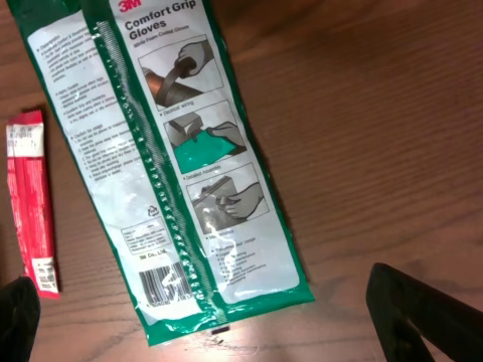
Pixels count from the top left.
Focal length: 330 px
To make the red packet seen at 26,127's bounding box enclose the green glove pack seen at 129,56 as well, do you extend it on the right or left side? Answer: right
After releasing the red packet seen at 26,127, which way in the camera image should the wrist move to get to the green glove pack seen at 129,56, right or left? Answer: right
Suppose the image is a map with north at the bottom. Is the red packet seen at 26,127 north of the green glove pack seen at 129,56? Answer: yes
